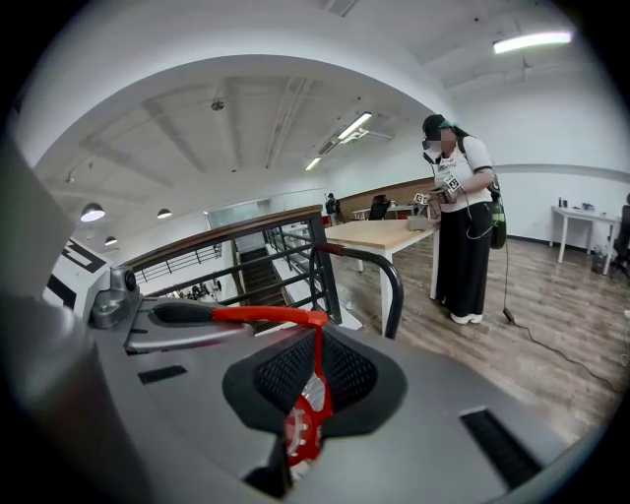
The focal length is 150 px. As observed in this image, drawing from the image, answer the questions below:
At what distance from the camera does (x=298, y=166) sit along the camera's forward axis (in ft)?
20.268

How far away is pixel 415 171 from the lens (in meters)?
3.303

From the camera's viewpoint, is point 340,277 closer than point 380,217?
Yes

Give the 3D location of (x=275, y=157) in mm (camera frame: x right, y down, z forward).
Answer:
(-1537, -3562, 4833)

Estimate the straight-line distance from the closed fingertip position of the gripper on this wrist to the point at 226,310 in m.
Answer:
0.079

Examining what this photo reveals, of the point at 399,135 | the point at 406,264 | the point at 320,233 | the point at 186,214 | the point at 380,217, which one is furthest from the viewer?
the point at 186,214

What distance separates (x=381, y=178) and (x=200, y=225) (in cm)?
745.3

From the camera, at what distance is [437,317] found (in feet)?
3.199

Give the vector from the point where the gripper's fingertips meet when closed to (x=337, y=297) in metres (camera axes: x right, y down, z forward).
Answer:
(0.155, 0.264, 0.937)

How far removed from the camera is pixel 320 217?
89.9cm

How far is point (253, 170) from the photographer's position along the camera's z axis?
560.1 centimetres

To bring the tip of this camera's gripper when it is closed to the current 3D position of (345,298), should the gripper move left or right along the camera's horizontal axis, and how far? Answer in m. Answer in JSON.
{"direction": "right", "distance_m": 0.327}

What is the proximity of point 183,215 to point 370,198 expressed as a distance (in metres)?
7.723

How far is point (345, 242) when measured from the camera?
3.339 feet

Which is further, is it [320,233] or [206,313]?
[320,233]

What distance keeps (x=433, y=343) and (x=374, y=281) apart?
1.099 m

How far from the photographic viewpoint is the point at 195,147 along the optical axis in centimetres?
305.8

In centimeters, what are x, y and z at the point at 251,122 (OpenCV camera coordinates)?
(-165.4, -334.4, 285.7)

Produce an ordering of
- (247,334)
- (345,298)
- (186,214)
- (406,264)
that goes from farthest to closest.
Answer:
(186,214) > (406,264) > (345,298) > (247,334)

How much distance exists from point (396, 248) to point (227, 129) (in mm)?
4456

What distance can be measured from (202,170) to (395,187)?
7028mm

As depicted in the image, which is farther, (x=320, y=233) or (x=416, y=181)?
(x=416, y=181)

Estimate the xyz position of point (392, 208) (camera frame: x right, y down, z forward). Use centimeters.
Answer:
(214.1, -129.9, 384.0)

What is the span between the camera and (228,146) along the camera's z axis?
3407 millimetres

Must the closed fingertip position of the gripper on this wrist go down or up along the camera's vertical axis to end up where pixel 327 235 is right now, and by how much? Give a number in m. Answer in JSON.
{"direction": "up", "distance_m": 0.216}

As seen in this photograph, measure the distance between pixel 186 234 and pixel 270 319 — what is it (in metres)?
7.769

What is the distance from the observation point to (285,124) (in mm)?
3018
